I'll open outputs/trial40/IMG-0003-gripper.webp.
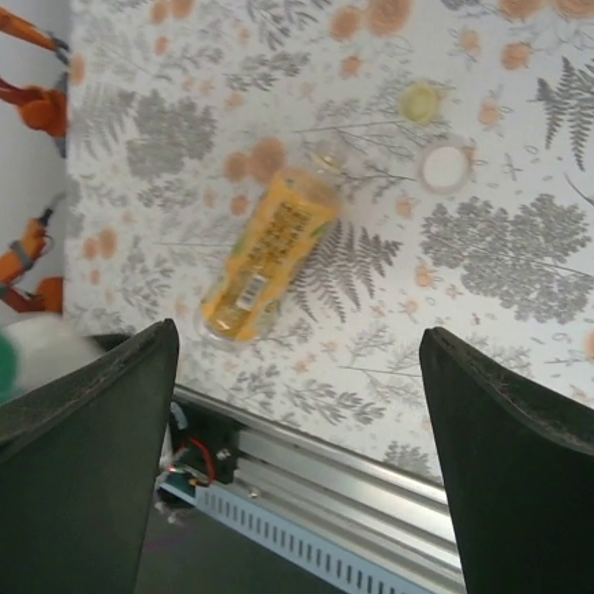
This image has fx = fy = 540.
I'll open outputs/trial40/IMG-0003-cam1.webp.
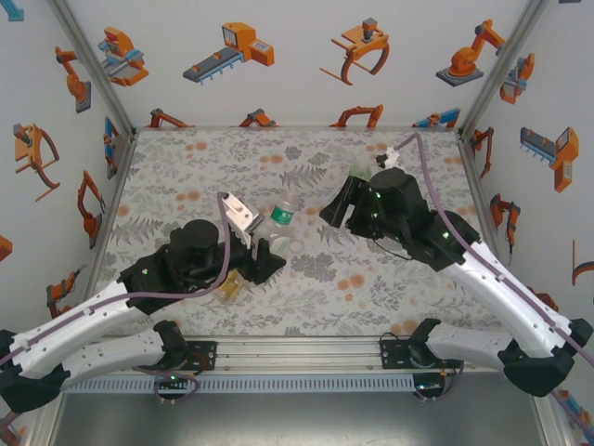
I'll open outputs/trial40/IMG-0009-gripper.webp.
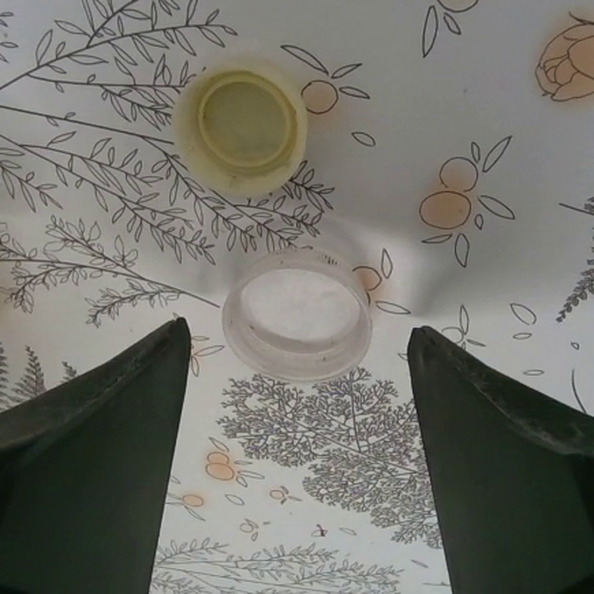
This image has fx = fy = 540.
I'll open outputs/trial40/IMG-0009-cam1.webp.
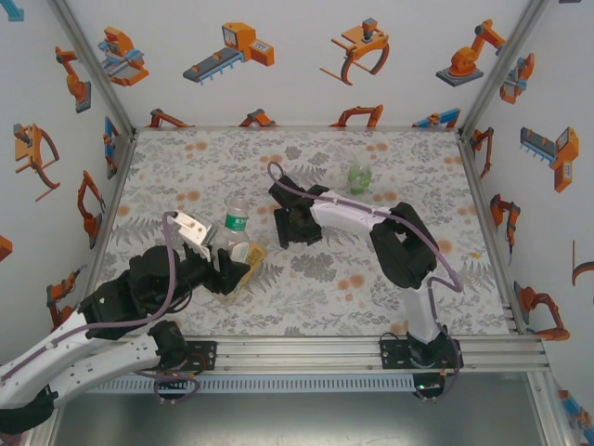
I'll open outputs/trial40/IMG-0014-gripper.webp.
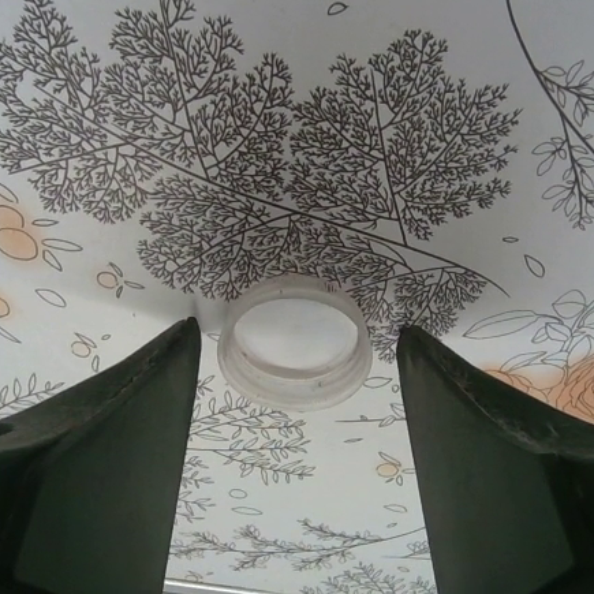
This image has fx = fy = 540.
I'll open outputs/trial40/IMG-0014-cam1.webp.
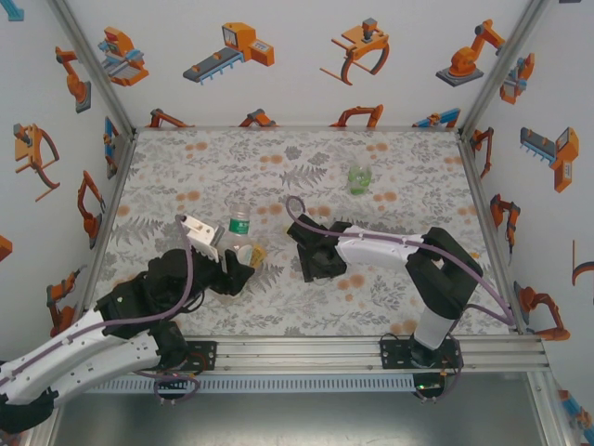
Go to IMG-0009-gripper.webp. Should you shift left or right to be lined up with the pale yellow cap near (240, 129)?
left
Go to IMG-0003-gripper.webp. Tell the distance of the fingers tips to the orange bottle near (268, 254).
30.7 centimetres
